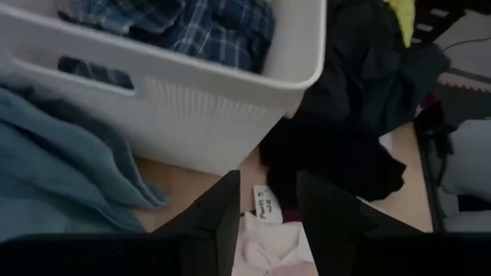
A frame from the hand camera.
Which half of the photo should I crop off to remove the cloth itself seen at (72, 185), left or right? Left
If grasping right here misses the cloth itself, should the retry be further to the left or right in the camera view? Left
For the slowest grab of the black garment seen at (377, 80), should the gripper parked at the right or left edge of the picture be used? Left
